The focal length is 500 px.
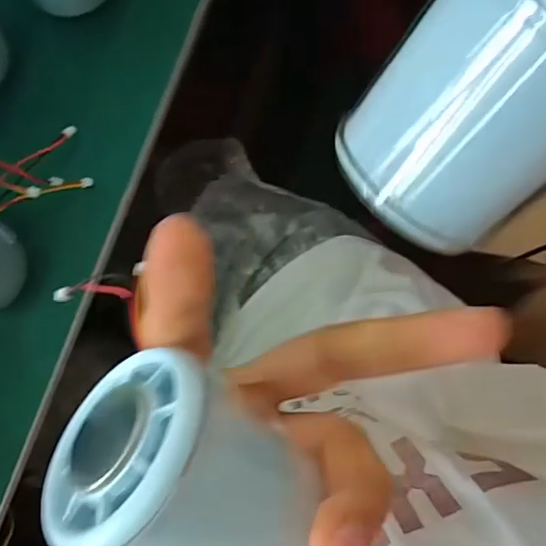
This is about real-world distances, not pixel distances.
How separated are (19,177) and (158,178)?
190mm

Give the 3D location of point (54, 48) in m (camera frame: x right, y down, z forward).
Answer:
(-0.124, -0.123, 0.286)

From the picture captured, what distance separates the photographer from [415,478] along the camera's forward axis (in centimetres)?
21.9

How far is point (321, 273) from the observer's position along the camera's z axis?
38.7cm

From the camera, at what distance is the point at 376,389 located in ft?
1.08

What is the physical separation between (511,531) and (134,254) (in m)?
0.34

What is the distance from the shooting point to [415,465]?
226 millimetres

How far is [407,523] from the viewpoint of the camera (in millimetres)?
197

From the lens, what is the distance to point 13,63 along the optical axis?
10.91 inches

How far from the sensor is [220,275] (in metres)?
0.43

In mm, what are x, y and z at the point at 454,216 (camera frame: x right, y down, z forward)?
(48, -14, 150)

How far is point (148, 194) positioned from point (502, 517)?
344 mm

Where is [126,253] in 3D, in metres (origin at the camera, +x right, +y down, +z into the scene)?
(-0.129, -0.015, 0.427)

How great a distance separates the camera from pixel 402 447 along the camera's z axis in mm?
239

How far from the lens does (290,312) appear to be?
1.279 ft

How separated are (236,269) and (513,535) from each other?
0.29 metres
